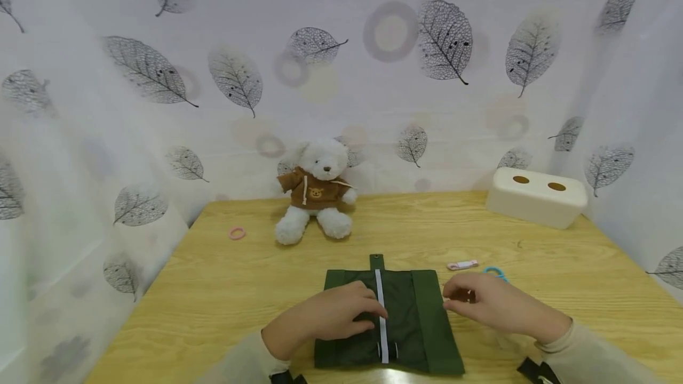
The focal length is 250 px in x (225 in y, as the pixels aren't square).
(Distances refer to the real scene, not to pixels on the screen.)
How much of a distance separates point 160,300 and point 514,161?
34.45 inches

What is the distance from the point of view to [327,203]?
2.090ft

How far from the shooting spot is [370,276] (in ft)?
1.686

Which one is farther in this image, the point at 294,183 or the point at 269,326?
the point at 294,183

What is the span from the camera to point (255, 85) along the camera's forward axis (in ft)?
1.765

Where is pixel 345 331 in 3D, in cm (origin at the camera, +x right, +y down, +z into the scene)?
(0.5, 22.5, 36.6)

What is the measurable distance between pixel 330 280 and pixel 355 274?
2.12 inches

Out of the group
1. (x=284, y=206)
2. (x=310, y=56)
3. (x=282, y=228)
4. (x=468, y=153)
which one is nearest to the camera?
(x=310, y=56)

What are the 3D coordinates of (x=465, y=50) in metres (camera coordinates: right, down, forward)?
(0.235, -0.299, 0.481)

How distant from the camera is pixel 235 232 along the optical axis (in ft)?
2.100

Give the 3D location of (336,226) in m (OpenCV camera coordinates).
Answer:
(-0.014, 0.087, 0.573)

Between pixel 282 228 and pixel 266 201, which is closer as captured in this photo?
pixel 282 228

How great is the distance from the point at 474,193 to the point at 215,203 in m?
0.744

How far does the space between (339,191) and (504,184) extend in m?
0.393

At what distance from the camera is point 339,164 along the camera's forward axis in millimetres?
599

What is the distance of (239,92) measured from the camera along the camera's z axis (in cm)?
54.4

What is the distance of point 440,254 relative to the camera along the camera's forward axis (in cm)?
54.9

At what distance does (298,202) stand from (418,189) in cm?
34.0

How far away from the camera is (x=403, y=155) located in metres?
0.651

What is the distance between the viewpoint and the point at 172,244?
0.612 meters

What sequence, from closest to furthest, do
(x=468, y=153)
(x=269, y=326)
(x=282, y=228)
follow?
(x=269, y=326), (x=282, y=228), (x=468, y=153)

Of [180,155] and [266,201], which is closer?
[180,155]

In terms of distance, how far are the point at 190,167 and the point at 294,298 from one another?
1.529 ft
